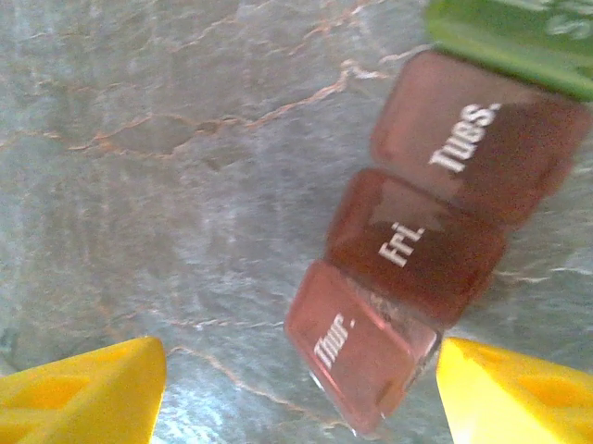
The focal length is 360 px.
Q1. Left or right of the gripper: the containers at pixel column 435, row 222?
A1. Right

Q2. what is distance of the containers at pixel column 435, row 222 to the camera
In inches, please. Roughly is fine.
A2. 3 inches

